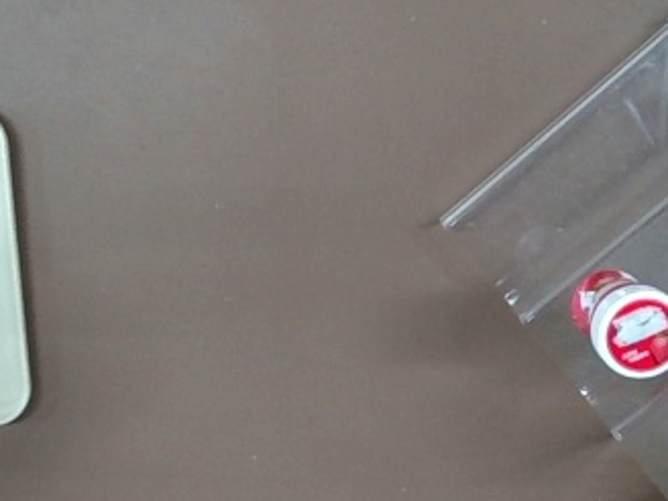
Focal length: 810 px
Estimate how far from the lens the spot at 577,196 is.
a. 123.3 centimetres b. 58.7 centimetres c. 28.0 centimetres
b. 58.7 centimetres
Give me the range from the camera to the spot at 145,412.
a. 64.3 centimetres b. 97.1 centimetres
a. 64.3 centimetres
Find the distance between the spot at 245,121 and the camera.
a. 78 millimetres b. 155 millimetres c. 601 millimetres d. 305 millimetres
c. 601 millimetres
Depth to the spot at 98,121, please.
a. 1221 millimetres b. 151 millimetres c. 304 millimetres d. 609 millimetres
d. 609 millimetres
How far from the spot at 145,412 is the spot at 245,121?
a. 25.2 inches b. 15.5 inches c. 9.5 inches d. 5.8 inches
c. 9.5 inches
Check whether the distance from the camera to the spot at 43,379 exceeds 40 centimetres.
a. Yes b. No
a. Yes
